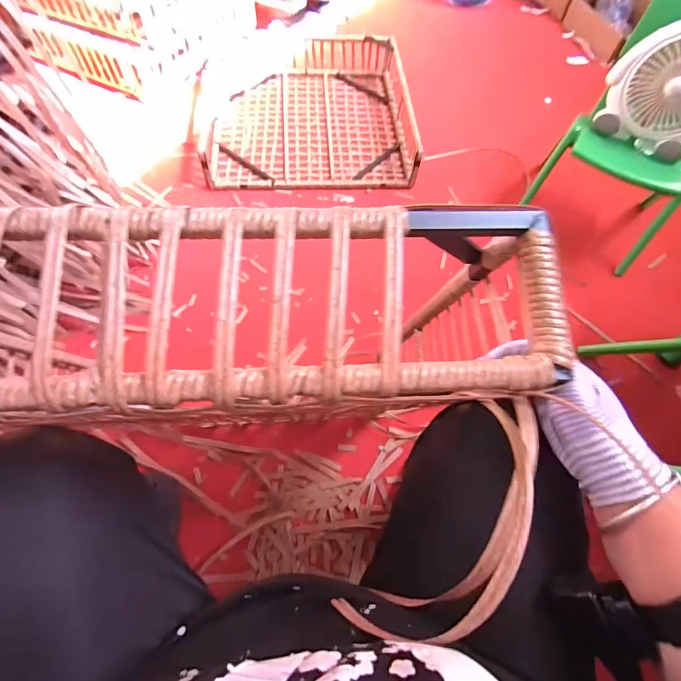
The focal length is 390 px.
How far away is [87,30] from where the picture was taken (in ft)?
4.447

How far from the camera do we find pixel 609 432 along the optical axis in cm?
27.4

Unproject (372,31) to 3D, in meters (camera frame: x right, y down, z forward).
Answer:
(0.146, -1.420, 1.812)

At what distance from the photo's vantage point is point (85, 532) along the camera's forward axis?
0.388 metres

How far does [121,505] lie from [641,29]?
55.36 inches

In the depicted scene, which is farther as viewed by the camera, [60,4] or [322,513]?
[60,4]

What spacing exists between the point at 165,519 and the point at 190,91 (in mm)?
1679

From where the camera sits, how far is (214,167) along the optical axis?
4.284ft

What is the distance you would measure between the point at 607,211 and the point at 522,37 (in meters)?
1.173

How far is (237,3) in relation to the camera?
157.1 cm

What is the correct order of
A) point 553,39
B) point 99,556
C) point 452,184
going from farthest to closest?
1. point 553,39
2. point 452,184
3. point 99,556

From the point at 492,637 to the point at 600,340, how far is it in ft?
2.871

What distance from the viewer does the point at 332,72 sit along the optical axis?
62.84 inches

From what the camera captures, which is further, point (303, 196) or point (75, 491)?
point (303, 196)

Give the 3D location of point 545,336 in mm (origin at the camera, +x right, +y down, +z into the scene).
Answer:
(147, -3, 284)

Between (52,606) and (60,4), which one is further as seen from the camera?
(60,4)

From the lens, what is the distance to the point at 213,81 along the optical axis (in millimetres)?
1536

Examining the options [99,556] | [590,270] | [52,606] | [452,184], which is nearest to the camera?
[52,606]

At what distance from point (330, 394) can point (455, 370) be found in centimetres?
8.6

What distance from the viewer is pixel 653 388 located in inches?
37.50

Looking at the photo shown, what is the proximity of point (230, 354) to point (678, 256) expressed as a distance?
1441 millimetres

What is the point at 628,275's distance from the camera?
1096mm

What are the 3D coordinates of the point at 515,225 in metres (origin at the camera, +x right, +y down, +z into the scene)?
(0.133, -0.088, 0.301)
